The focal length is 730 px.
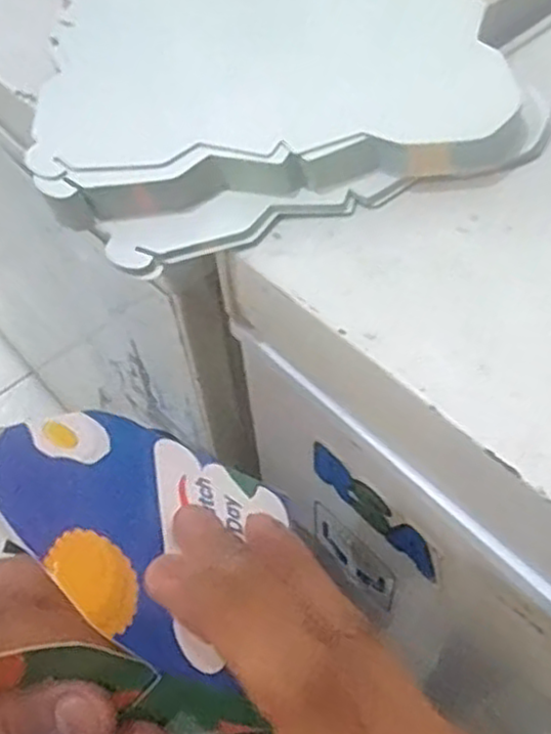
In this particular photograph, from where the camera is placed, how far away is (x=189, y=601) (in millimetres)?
168

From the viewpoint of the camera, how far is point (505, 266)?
0.344 metres

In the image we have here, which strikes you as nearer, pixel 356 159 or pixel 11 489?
pixel 11 489

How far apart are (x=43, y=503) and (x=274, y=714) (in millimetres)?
80

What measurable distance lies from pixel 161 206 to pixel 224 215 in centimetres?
3.1

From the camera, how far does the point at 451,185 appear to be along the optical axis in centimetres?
37.7

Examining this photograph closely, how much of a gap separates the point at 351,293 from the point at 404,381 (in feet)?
0.180

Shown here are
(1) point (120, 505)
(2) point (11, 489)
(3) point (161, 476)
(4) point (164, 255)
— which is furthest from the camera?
(4) point (164, 255)

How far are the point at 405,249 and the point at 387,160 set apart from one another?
5.3 cm

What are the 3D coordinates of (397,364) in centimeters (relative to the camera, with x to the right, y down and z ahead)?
(5.3, -0.1, 31.5)

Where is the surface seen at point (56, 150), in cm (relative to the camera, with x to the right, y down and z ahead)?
(-10.7, -10.6, 36.4)

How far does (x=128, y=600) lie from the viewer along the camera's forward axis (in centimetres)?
18.7

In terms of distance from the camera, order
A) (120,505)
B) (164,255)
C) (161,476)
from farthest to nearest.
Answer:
(164,255) > (161,476) > (120,505)

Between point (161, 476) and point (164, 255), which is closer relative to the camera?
point (161, 476)

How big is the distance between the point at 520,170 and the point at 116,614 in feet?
1.008

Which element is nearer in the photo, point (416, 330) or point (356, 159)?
point (416, 330)

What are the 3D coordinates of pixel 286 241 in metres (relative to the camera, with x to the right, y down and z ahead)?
(0.005, -0.062, 0.363)

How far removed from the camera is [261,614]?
168 millimetres

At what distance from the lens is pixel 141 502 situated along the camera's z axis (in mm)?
223

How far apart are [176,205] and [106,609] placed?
0.765 ft

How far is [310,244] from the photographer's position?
362 millimetres

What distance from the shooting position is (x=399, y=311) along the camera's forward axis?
0.335 m

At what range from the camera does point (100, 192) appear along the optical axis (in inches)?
13.75
